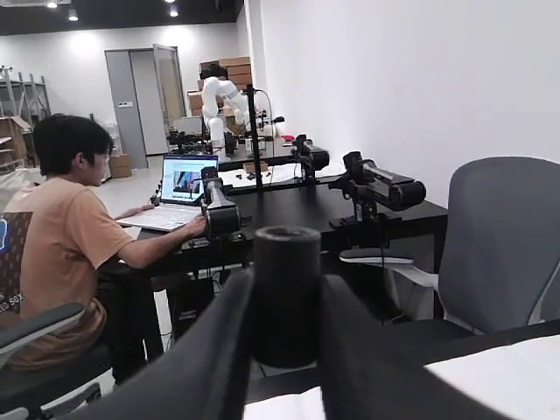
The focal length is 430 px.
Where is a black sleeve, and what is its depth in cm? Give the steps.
Location: (286, 263)
Edge pixels: (283, 368), (288, 227)
Apparent size = sqrt((288 - 283)**2 + (368 - 227)**2) = 141 px
Real size ~ 3.6 cm
Depth = focal length * real size / apparent size = 430 * 3.6 / 141 = 11.0 cm
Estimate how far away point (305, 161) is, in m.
2.213
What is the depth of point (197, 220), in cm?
150.2
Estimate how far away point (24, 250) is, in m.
1.310
